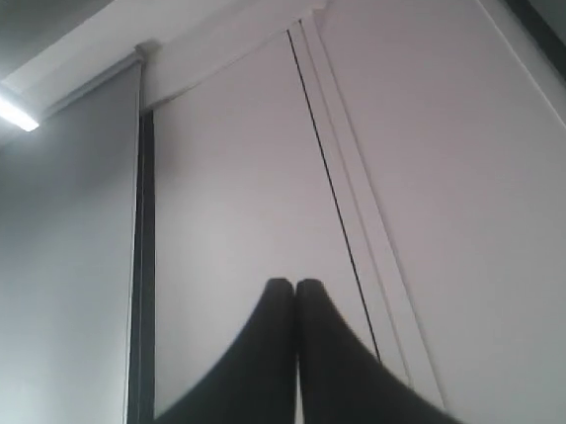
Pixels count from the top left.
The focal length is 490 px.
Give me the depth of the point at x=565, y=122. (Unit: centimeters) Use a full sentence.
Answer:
The point at x=565, y=122 appears at a camera distance of 130.9 cm.
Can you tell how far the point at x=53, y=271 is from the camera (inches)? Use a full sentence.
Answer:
From where the picture was taken, the point at x=53, y=271 is about 77.6 in away.
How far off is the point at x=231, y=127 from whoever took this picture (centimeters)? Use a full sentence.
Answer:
The point at x=231, y=127 lies at roughly 199.7 cm from the camera.
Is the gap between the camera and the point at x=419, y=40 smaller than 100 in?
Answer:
Yes.
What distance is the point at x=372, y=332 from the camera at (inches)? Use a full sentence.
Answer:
The estimated depth of the point at x=372, y=332 from the camera is 53.3 in.
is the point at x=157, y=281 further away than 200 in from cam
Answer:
No.
